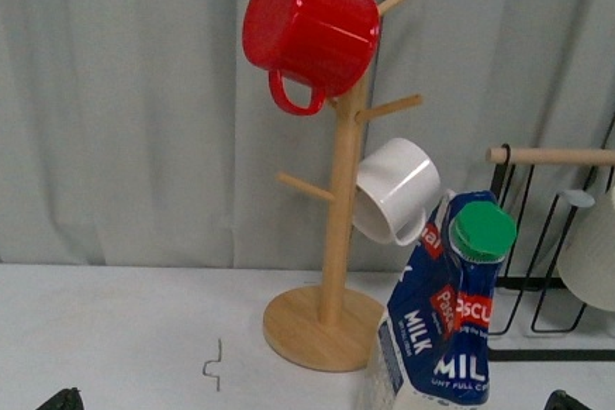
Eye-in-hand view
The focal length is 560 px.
### Shifting the green cap at (484,231) which way, right or left in the camera view, would widen the horizontal gap between it and the cup?
right

### After rotating the image 180 degrees, is the green cap at (484,231) on the right or left of the cup?
left

### Making a collage where they overlap and the real depth order is kept, which of the cup or the wooden mug tree goes behind?
the wooden mug tree

### Turn the image a quarter turn counterclockwise. Which of the wooden mug tree or the cup would then be further left?
the cup

### If the items were listed from top to bottom as they appear in the image, would the wooden mug tree come after the cup?
yes

### Suppose someone insists the cup is not farther from the camera than the wooden mug tree. Are they right or wrong?
right

